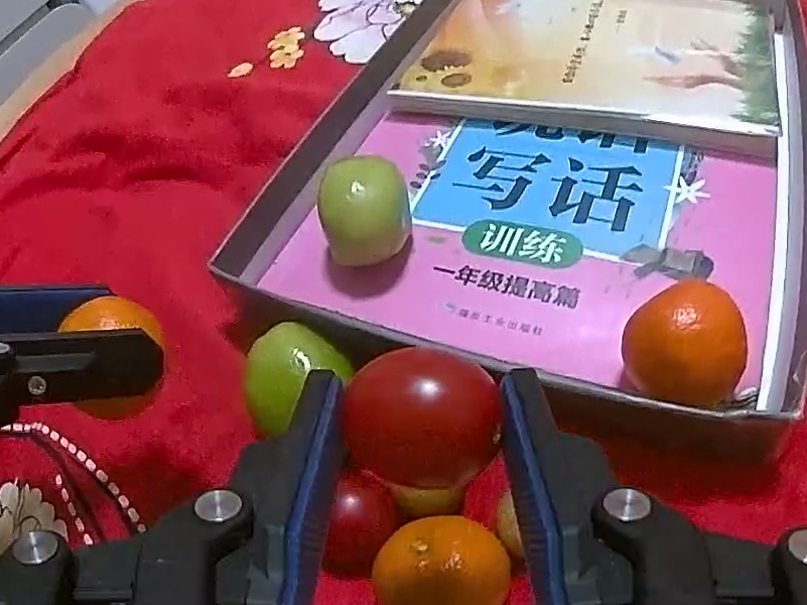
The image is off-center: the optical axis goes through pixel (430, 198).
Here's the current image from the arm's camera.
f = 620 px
Roughly where is the green apple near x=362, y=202 relative to the camera, in cm? Use x right, y down, z forward for the axes and give x, y, z.
Answer:
(-2.5, -1.0, 24.3)
